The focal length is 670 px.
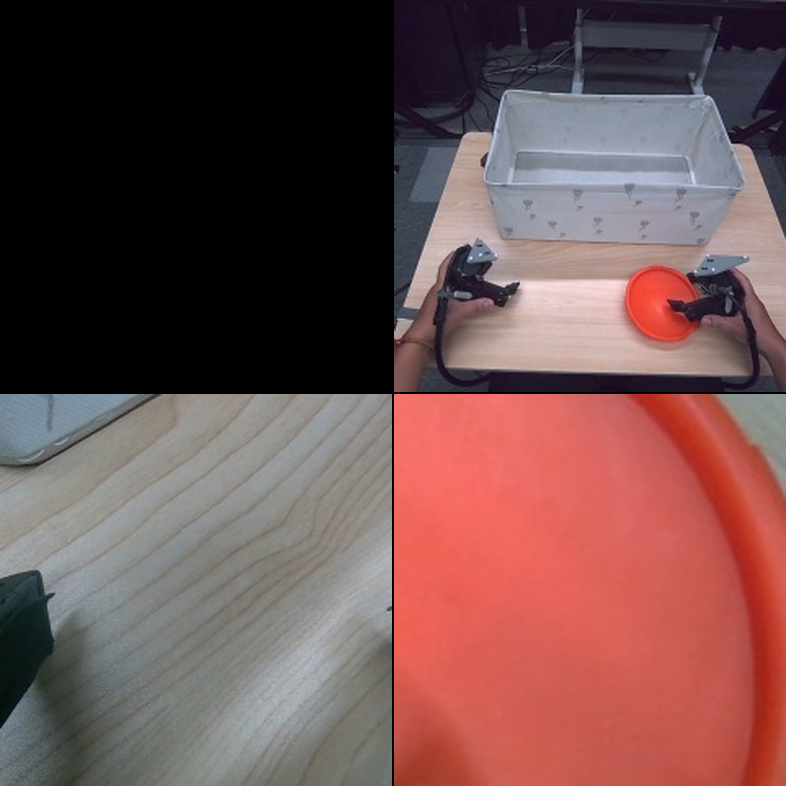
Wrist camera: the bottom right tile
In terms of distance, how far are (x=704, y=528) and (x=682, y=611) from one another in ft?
0.047

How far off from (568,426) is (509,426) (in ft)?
0.034

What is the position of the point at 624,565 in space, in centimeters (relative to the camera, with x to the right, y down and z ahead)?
(0.5, -0.4, 10.4)

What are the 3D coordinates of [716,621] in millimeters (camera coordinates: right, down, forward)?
(18, 5, 99)

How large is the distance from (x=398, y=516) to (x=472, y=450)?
1.7 centimetres

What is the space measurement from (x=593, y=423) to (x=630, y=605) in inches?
1.41

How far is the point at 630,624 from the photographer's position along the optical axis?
99 millimetres

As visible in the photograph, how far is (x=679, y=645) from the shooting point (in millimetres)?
98

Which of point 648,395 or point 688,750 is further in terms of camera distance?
point 648,395

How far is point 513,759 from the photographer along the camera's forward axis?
9.1cm

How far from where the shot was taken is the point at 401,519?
0.111 metres

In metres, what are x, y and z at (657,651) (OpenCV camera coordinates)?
(0.010, 0.009, 0.098)

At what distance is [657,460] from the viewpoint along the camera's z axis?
0.370 feet

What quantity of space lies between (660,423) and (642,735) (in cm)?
5.4

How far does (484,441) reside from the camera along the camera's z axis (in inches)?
4.64

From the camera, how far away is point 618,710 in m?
0.094

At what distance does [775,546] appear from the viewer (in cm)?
9.9

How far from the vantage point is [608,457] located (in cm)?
11.4

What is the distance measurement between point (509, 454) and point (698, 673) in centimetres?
5.0
